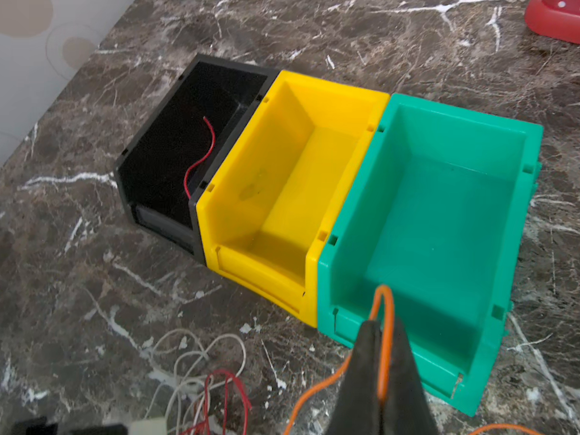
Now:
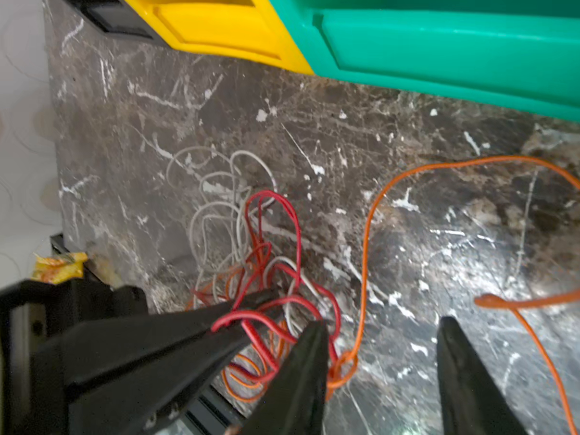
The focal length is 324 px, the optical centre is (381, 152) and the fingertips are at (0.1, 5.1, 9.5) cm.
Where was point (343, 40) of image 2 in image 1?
[341, 323]
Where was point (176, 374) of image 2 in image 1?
out of view
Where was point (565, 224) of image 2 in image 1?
out of view
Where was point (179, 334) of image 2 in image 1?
out of view
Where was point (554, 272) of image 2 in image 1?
out of view
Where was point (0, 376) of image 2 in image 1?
out of view
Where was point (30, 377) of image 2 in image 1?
out of view
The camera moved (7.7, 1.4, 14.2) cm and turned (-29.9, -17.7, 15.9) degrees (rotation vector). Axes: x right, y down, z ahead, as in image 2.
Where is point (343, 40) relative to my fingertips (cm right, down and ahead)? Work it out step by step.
In image 1: (341, 323)
Lens distortion: small
Without the rotation = (341, 323) rotated by (29.9, 17.7, -15.9) degrees = (464, 133)
Shift in x = 464 - 343 = 121 px
Pixels from centre = 464 - 381 = 83 px
Depth = (focal length * move right - pixels from centre * move ahead) / shift = (324 * 7.7 - 83 * 14.2) / 121 = (2494.8 - 1178.6) / 121 = 1316.2 / 121 = 10.9 cm
Right of the camera: about -1.3 cm
Down from the camera: about -3.5 cm
Offset = (right, down, depth) - fingertips = (-1.3, -3.5, 10.9) - (0.1, 5.1, 9.5) = (-1.4, -8.6, 1.4) cm
If I closed now, would that point be between the fingertips? no
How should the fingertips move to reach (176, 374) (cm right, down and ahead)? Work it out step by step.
In image 1: out of view, so can't triangulate
Estimated depth: about 13.5 cm
Right of the camera: about -8.6 cm
Down from the camera: about 8.7 cm
Offset = (right, down, depth) - fingertips = (-8.6, 8.7, 13.5) - (0.1, 5.1, 9.5) = (-8.7, 3.6, 4.0) cm
If I closed now, would that point be between the fingertips? no
